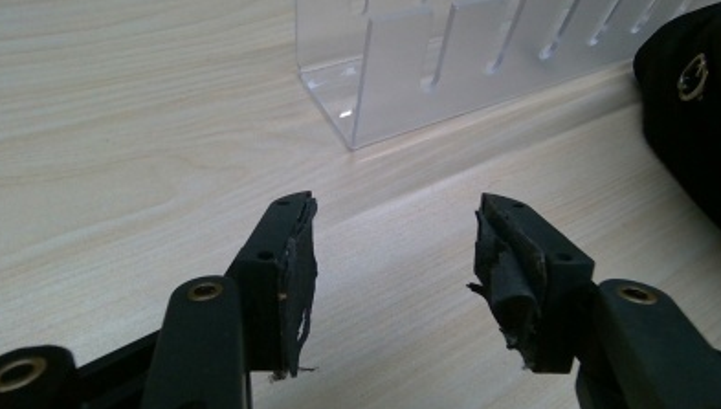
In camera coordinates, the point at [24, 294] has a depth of 138 millimetres.
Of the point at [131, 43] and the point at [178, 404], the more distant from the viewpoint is the point at [131, 43].
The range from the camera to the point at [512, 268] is 85 millimetres.
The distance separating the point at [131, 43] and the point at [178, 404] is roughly 236 millimetres.
